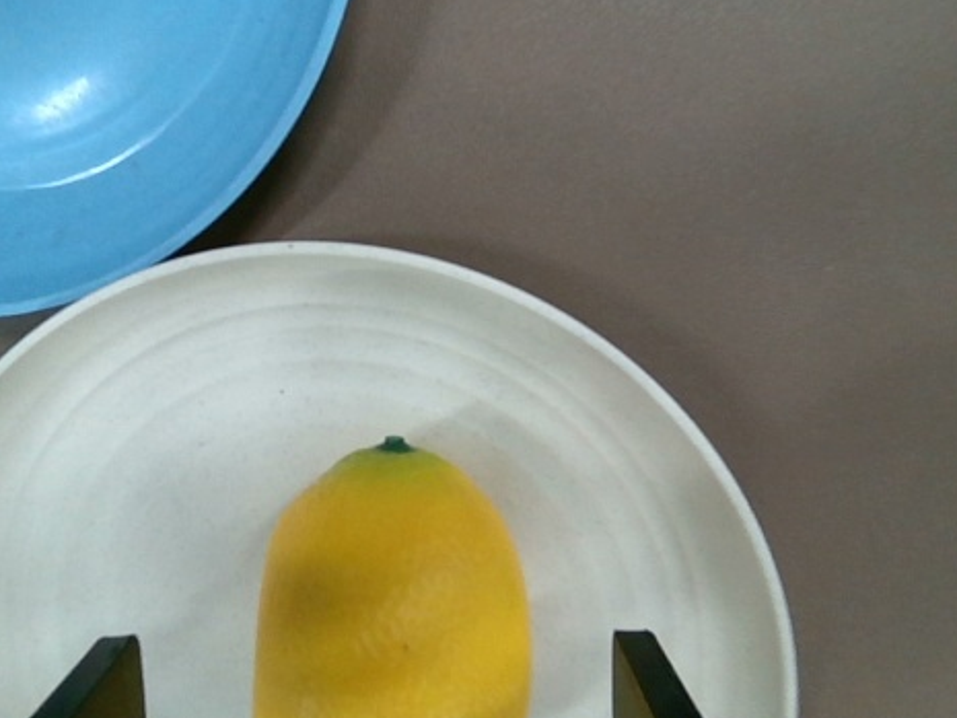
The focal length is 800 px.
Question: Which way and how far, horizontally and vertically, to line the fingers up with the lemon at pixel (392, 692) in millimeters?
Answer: 3 mm right and 4 mm down

